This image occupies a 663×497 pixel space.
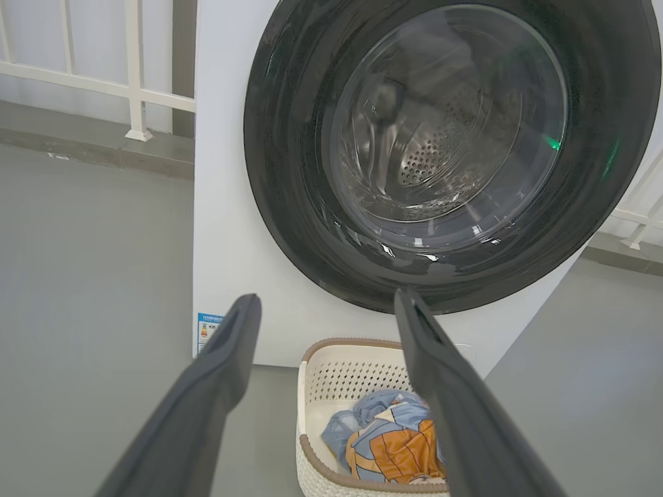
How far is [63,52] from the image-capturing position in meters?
0.977

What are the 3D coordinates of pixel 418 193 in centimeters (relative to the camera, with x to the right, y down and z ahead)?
(12.3, -7.7, 48.5)

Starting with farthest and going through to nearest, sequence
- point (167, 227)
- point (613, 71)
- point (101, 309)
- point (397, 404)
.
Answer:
point (167, 227)
point (101, 309)
point (397, 404)
point (613, 71)

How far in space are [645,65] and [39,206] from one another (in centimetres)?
116.0

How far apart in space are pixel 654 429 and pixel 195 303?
3.268ft

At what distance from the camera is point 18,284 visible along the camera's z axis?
2.080 ft

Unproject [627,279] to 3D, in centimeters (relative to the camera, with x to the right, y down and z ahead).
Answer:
(122.9, 12.9, 137.7)

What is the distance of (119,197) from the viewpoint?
0.955 m

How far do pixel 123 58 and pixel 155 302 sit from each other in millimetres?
799

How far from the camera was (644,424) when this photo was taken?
2.410 ft

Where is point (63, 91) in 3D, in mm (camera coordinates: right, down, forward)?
(-877, -514, 1094)

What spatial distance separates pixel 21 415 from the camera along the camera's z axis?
18.19 inches

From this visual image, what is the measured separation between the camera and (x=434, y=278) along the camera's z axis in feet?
1.590

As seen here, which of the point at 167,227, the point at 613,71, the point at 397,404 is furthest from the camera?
the point at 167,227

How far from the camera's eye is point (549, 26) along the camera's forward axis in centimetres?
33.9

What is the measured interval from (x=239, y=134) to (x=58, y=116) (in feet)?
3.737

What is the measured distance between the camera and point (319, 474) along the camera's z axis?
0.379 meters

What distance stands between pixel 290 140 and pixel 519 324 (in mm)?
513

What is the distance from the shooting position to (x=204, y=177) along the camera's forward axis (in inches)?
15.82

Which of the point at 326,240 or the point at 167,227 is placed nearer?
the point at 326,240

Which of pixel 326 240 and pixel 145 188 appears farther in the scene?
pixel 145 188

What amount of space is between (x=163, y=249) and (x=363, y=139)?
595mm
